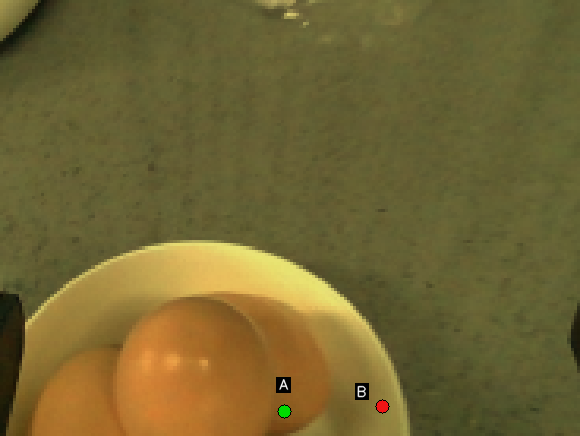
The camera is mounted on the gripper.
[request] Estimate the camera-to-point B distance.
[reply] 202 mm
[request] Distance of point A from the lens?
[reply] 208 mm
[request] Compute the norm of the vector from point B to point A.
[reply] 29 mm
